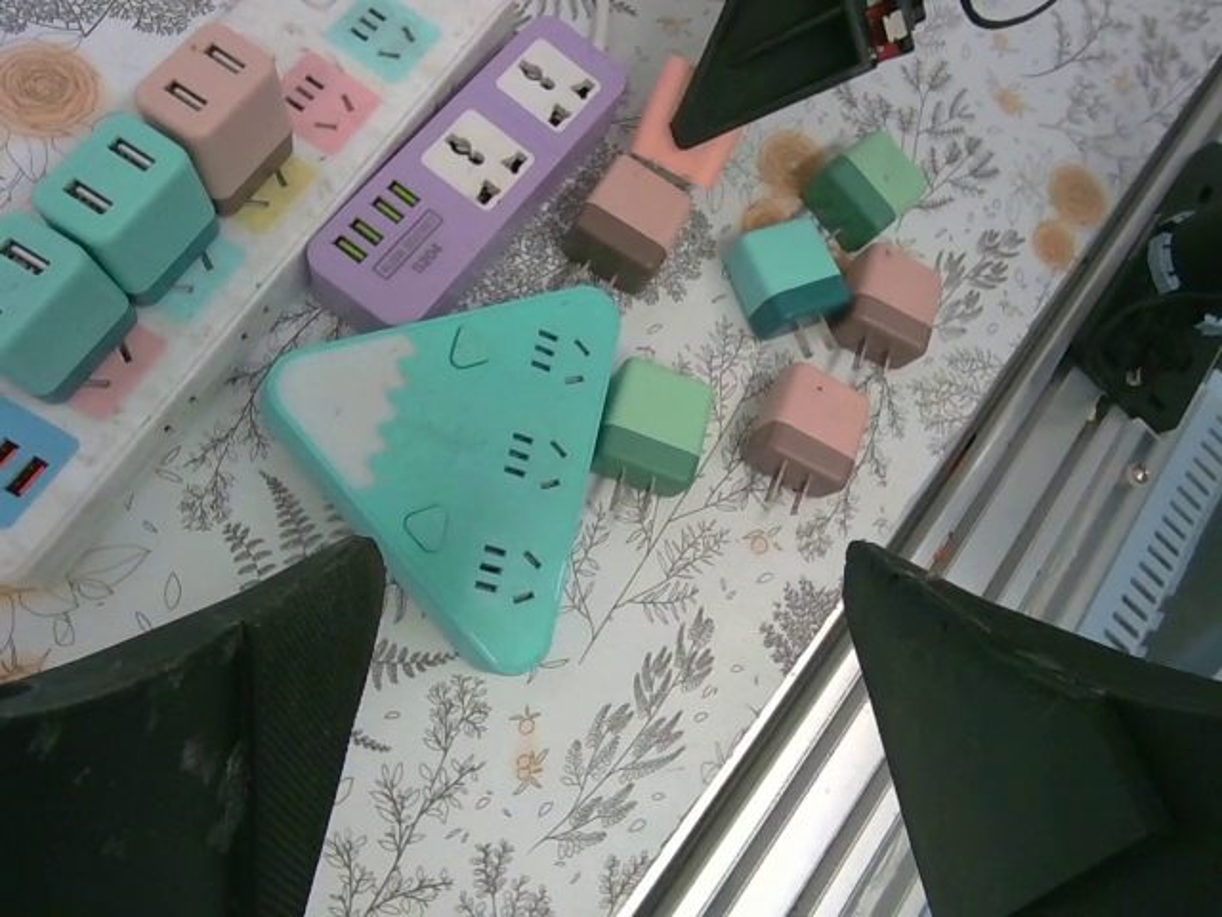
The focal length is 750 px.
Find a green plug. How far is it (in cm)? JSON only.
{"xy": [653, 426], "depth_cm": 29.5}
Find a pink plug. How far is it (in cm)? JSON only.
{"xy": [220, 106], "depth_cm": 22.8}
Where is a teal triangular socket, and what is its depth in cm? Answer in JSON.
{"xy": [468, 469], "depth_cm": 26.2}
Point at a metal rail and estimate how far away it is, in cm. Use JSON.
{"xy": [993, 554], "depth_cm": 35.7}
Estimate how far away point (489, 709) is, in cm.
28.2
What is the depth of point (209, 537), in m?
0.270
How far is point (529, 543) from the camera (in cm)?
26.7
